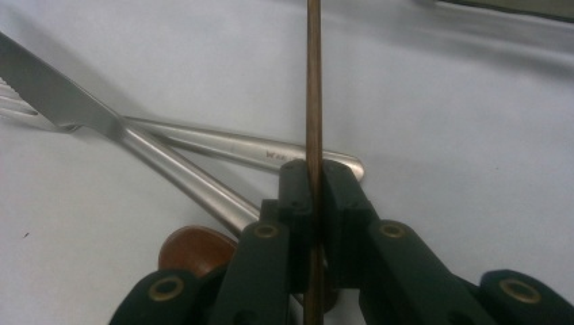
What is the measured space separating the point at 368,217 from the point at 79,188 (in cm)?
13.6

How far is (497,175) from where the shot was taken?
0.344ft

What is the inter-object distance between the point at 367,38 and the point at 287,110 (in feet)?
0.145

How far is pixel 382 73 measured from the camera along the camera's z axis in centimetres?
11.8

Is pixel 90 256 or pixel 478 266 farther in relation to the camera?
pixel 90 256

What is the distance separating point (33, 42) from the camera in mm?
156

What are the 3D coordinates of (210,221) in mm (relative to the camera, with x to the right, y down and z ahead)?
(-32, 24, 123)

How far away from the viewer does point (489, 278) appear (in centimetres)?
5.5

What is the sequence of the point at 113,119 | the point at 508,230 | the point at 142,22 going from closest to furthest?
the point at 508,230 < the point at 113,119 < the point at 142,22

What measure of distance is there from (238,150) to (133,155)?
53 mm

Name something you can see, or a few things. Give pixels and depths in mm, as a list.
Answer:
- thin brown chopstick (313, 95): 120 mm
- brown wooden spoon (192, 249): 86 mm
- fork (230, 145): 122 mm
- steel knife (61, 98): 130 mm

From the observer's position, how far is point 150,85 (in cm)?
13.8

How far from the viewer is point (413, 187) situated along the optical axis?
11.0 cm

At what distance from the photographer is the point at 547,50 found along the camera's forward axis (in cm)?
10.7

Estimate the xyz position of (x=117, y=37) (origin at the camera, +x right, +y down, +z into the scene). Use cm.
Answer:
(-8.5, -6.3, 14.6)

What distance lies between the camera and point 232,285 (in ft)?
0.168

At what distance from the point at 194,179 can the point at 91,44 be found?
9.7cm
